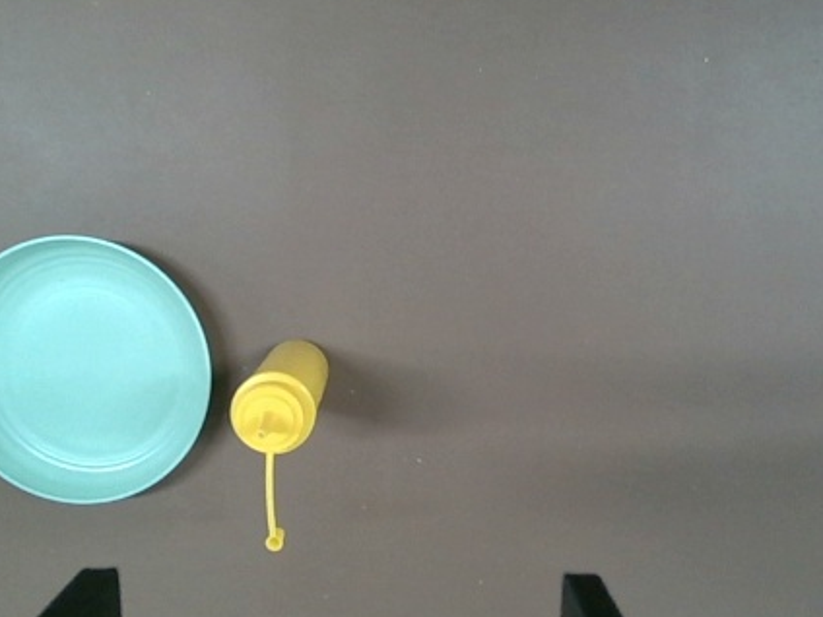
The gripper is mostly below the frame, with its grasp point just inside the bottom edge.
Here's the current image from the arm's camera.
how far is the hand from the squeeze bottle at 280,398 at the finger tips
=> 10.0 in
